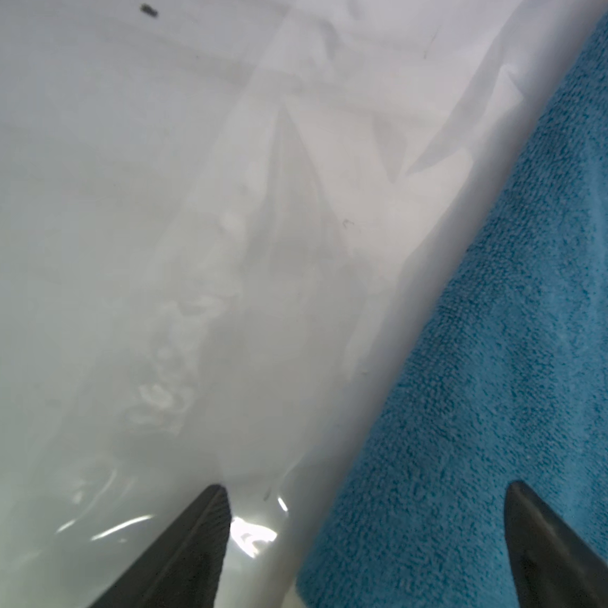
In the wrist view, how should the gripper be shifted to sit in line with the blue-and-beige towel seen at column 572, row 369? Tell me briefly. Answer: Move 8.6 centimeters right and 0.3 centimeters up.
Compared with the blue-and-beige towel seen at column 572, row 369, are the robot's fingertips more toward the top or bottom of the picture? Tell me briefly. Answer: The robot's fingertips are closer to the bottom edge than the blue-and-beige towel seen at column 572, row 369.
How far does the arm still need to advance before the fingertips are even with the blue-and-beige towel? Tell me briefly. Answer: 4.6 centimeters.
